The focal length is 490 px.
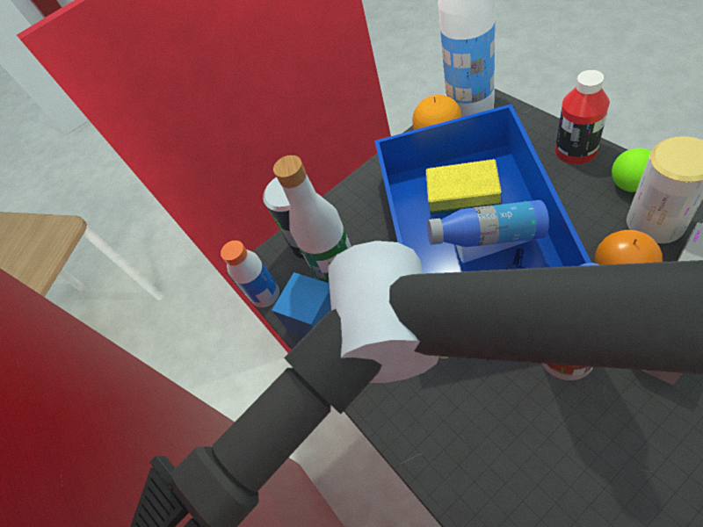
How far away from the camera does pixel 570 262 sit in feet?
1.912

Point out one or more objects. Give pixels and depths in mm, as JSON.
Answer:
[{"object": "cube", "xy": [302, 304], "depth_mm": 608}, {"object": "can", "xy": [669, 190], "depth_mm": 529}, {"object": "bottle", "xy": [491, 225], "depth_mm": 555}, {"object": "ball", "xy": [630, 169], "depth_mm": 618}]

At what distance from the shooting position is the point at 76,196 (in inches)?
90.33

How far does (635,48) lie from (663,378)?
194.7 cm

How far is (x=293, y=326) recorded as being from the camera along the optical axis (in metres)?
0.631

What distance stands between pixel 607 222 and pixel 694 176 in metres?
0.138

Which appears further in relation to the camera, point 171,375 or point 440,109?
point 171,375

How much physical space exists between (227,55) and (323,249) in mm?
499

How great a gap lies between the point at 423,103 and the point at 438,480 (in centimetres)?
52.9

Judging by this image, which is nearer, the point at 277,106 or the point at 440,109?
the point at 440,109

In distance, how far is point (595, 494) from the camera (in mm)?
479

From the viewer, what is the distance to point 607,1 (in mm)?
2178

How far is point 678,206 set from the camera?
1.780ft

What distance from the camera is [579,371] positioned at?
519 millimetres

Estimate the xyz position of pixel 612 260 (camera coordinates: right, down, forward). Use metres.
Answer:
(0.295, -0.003, 0.551)

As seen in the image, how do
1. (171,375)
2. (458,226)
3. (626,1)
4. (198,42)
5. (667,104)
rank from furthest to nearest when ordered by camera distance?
(626,1), (667,104), (171,375), (198,42), (458,226)

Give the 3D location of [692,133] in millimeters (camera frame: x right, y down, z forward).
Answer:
(1178, -449, 1686)

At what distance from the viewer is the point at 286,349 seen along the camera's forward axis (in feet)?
5.038
